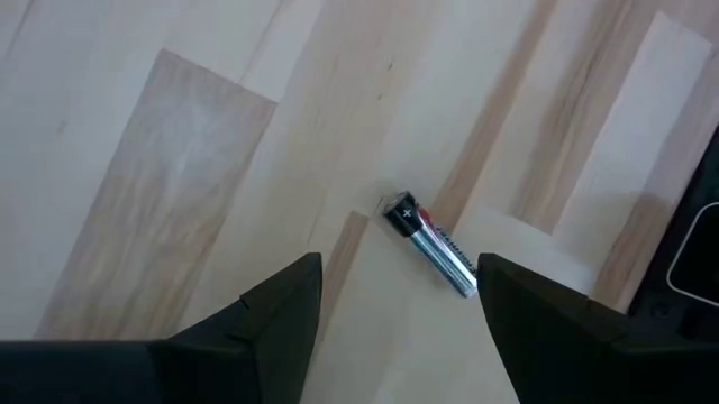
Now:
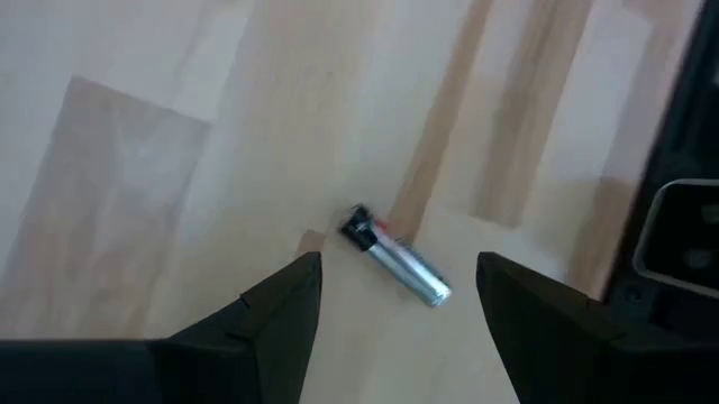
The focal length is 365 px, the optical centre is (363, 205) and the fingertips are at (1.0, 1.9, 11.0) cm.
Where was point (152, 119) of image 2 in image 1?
[225, 94]
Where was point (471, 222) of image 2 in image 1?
[510, 223]
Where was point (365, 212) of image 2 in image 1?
[412, 200]
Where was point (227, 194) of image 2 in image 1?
[283, 171]
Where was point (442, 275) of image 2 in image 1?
[474, 268]
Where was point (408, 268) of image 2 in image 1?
[445, 258]
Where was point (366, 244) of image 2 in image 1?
[410, 230]
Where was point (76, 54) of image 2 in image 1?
[167, 28]
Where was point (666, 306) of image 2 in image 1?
[692, 325]
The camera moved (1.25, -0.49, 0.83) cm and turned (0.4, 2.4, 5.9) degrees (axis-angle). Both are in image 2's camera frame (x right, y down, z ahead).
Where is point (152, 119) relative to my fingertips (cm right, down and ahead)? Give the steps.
In image 1: (225, 94)
Lens distortion: small
With the camera's turn undone = (225, 94) rotated by (-0.4, -2.4, -5.9) degrees = (197, 111)
Shift in x = 197 - 152 = 45 px
Pixels from centre = 197 - 363 = -166 px
Depth = (focal length * move right - pixels from centre * move ahead) / shift = (365 * 1.25 - (-166) * 0.83) / 45 = (456.25 - (-137.78)) / 45 = 594.03 / 45 = 13.2 cm
Right of the camera = (x - centre x) * depth / focal length = (152 - 363) * 13.2 / 365 = -7.6 cm
Down from the camera = (y - centre y) * depth / focal length = (119 - 205) * 13.2 / 365 = -3.1 cm
From the fingertips = (right, down, depth) - fingertips = (-7.6, -3.1, 13.2) - (1.0, 1.9, 11.0) = (-8.6, -5.0, 2.2) cm
Between the fingers? no
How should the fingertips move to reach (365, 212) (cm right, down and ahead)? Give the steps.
In image 1: (412, 200)
Lens distortion: small
With the camera's turn undone = (412, 200) rotated by (-0.4, -2.4, -5.9) degrees = (396, 198)
Shift in x = 396 - 365 = 31 px
Pixels from centre = 396 - 363 = 33 px
Depth = (focal length * move right - pixels from centre * move ahead) / shift = (365 * 1.25 - 33 * 0.83) / 31 = (456.25 - 27.39) / 31 = 428.86 / 31 = 13.8 cm
Right of the camera = (x - centre x) * depth / focal length = (365 - 363) * 13.8 / 365 = 0.1 cm
Down from the camera = (y - centre y) * depth / focal length = (212 - 205) * 13.8 / 365 = 0.3 cm
From the fingertips = (right, down, depth) - fingertips = (0.1, 0.3, 13.8) - (1.0, 1.9, 11.0) = (-0.9, -1.6, 2.8) cm
Between the fingers? no
